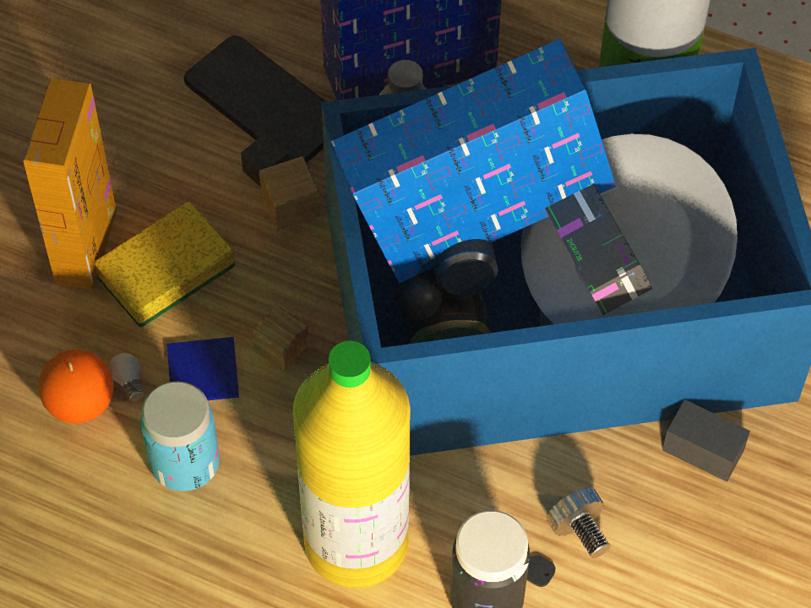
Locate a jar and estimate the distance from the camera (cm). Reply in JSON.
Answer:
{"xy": [180, 436], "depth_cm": 174.8}

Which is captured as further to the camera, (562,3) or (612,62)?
(562,3)

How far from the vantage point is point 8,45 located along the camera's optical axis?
2.073 m

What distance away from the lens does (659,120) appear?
1.909 metres

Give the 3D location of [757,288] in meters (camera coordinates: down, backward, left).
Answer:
(-0.014, -1.911, -0.313)

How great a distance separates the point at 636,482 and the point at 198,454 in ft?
1.228

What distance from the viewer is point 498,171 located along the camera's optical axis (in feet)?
5.668

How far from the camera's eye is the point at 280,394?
1.878m

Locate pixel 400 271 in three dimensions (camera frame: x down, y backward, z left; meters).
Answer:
(-0.027, -1.799, 0.004)

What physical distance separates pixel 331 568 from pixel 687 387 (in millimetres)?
339

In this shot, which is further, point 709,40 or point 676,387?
point 709,40

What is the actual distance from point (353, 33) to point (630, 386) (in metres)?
0.413

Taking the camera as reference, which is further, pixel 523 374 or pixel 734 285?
pixel 734 285

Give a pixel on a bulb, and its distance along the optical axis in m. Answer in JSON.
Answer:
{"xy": [127, 374], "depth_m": 1.861}

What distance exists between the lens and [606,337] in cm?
172.1

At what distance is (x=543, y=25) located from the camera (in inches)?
82.18

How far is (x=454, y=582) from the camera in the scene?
172.0 cm

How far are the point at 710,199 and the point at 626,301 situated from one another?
0.442 ft

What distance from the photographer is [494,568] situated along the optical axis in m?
1.670
